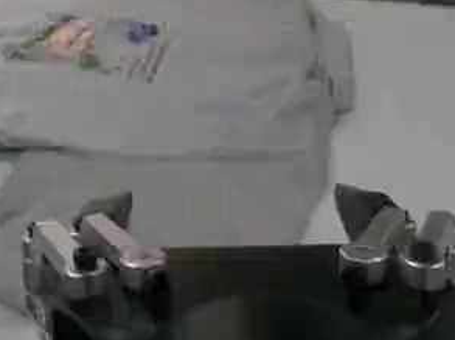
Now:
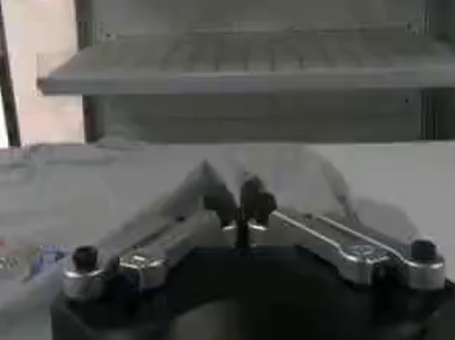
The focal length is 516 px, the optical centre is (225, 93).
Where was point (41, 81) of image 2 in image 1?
out of view
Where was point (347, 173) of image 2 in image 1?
[322, 10]
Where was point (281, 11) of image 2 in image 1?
out of view
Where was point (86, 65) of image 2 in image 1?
out of view
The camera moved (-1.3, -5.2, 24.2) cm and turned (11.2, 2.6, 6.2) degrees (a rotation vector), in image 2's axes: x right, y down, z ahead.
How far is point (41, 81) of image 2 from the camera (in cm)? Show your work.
In image 1: out of view, so can't triangulate
Estimated depth ≈ 103.3 cm
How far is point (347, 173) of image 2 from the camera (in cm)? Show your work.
In image 1: (322, 10)
Lens distortion: small
With the camera's turn undone = (322, 10) rotated by (-11.2, -2.6, -6.2) degrees = (293, 103)
Disparity in y = 103 − 173 = -70 px
Pixels from centre = 103 − 93 = 10 px
Depth = (focal length × move down − pixels from centre × move ahead) / disparity = (516 × (-5.2) − 10 × 24.2) / (-70) = (-2683.2 − 242) / (-70) = -2925.2 / (-70) = 41.8 cm
